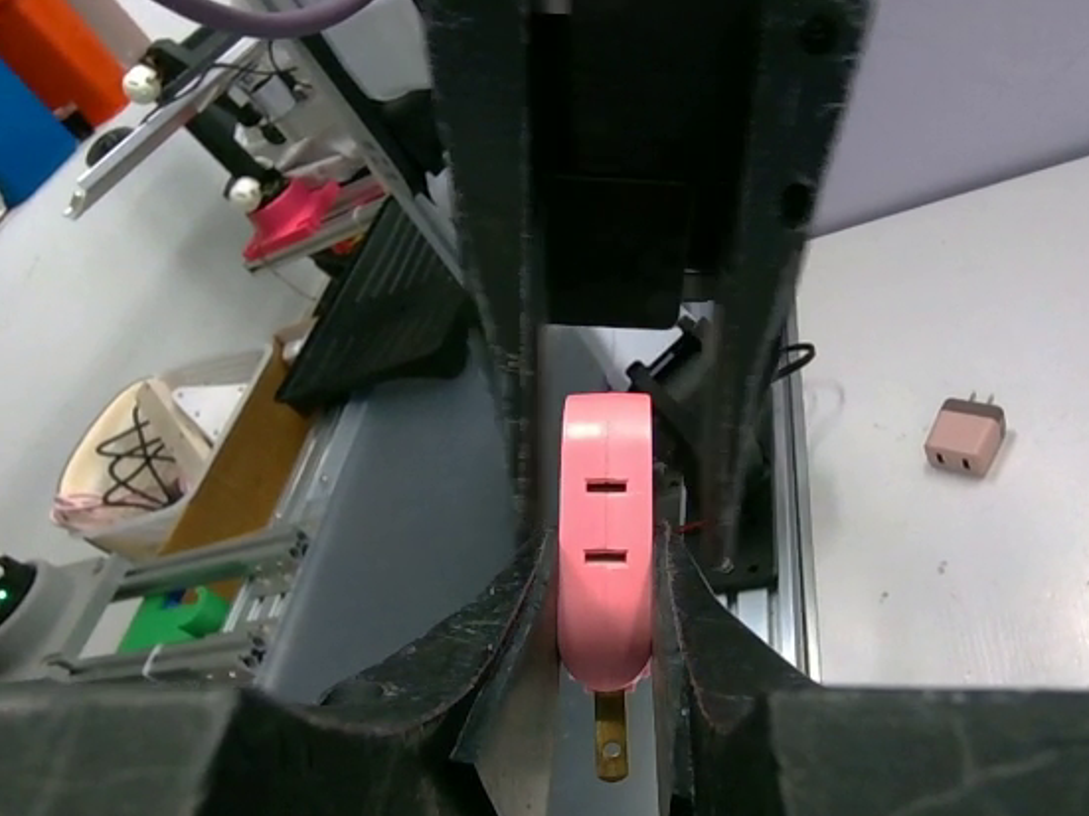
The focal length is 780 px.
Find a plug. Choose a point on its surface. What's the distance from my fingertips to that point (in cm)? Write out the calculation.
Where the fingertips would meet: pixel (608, 547), depth ~ 14.9 cm
Plug: pixel (969, 429), depth ~ 52.9 cm
Ahead = object depth - fingertip depth = 52.9 - 14.9 = 38.0 cm
Right of the fingertips ~ 23.3 cm
Down from the fingertips ~ -3.3 cm
Straight-line distance = sqrt(ahead**2 + right**2 + down**2) = sqrt(38.0**2 + 23.3**2 + (-3.3)**2) = 44.7 cm
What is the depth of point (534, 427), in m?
0.173
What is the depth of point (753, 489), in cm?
59.6
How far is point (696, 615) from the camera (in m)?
0.099
